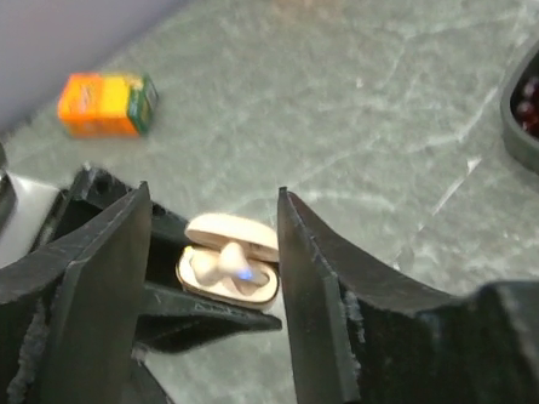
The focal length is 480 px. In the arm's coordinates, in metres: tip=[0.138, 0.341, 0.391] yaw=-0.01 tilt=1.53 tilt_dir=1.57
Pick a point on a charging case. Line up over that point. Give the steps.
Charging case: pixel (210, 231)
Going straight down, the gripper lands at: (265, 318)
Offset right in the picture ≈ -0.022 m
Offset up in the picture ≈ 0.035 m
Picture right, in the arm's axes = (cos(yaw), sin(yaw)) = (cos(-0.01), sin(-0.01)) = (1.000, -0.010)
Picture up, in the arm's axes = (-sin(yaw), cos(yaw)) = (0.010, 1.000)
Move = offset right · picture right + offset up · picture up = -0.022 · (1.000, -0.010) + 0.035 · (0.010, 1.000) = (-0.022, 0.035) m
Target = tip + move = (0.138, 0.341) + (-0.022, 0.035) = (0.116, 0.376) m
Length of the move = √((-0.022)² + 0.035²) = 0.041 m
Lined up before moving (within 0.02 m)? 0.041 ≥ 0.02, so no
